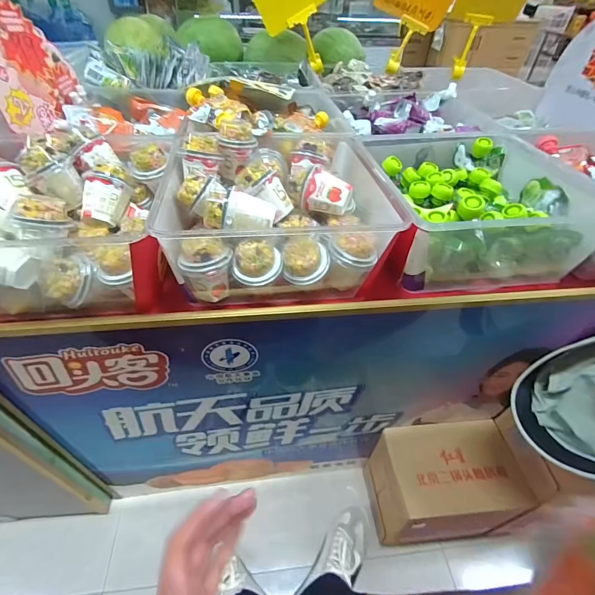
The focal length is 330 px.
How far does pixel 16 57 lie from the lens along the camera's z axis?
1.757ft

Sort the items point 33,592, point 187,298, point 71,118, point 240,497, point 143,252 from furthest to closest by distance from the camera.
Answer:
point 33,592 → point 71,118 → point 187,298 → point 143,252 → point 240,497

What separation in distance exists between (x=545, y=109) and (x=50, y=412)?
4.497 feet

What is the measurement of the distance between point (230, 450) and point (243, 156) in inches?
24.22

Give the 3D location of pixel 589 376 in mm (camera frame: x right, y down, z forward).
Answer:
(454, 121, 533)

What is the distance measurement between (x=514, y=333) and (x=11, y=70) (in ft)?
3.403

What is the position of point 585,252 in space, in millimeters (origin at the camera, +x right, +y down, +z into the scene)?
(399, -64, 466)

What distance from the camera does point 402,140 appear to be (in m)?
0.607

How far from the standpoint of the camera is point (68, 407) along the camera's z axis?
0.652 metres

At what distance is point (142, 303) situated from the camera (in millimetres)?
424

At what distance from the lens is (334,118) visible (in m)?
0.729

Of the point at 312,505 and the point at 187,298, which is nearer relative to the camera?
the point at 187,298

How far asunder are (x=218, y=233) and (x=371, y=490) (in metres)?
0.830

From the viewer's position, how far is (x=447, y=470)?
2.333 ft

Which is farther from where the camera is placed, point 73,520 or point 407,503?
point 73,520

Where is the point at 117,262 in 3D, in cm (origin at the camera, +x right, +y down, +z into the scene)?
(-21.2, -4.2, 37.9)

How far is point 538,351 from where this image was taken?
0.574m

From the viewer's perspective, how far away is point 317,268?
43.1 cm

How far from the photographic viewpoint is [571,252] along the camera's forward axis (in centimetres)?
47.1

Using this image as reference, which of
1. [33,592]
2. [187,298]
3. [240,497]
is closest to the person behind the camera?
[240,497]

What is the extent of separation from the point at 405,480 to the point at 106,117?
0.974 meters

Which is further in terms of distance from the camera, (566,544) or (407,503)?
(407,503)

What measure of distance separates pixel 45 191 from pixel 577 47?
3.867ft
